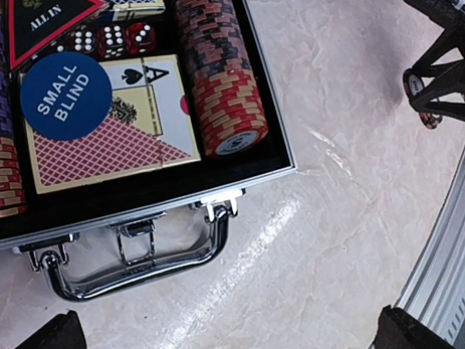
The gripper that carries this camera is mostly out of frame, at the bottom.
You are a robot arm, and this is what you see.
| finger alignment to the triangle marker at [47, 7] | 94 millimetres to the left, 89 millimetres up |
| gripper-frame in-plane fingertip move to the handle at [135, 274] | 50 millimetres to the left, 51 millimetres down |
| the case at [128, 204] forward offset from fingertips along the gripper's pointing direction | 82 millimetres |
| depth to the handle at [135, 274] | 186 millimetres |
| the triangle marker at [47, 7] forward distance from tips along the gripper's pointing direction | 116 millimetres |
